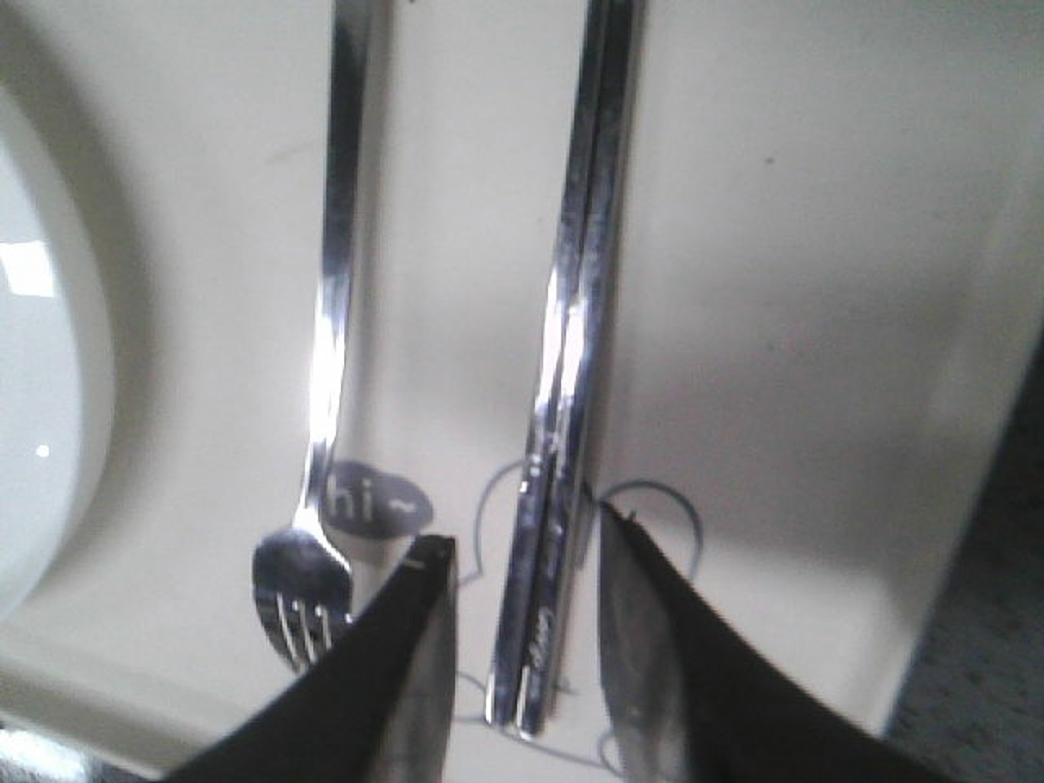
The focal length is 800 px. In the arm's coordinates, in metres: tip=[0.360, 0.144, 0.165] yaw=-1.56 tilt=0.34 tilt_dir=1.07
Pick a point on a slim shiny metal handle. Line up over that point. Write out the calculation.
Slim shiny metal handle: pixel (527, 651)
Where the gripper would land: (608, 480)
Gap right in the picture: about -0.019 m
Gap up in the picture: about -0.042 m
Picture right, in the arm's axes = (cos(yaw), sin(yaw)) = (cos(-1.56), sin(-1.56)) = (0.011, -1.000)
Picture up, in the arm's axes = (-sin(yaw), cos(yaw)) = (1.000, 0.011)
Move = gap right * picture right + gap up * picture up = -0.019 * (0.011, -1.000) + (-0.042) * (1.000, 0.011) = (-0.042, 0.019) m
New position = tip + move = (0.360, 0.144) + (-0.042, 0.019) = (0.318, 0.163) m
Distance to move = sqrt((-0.042)^2 + 0.019^2) = 0.046 m
Lined up before moving (within 0.02 m)? 0.046 >= 0.02, so no
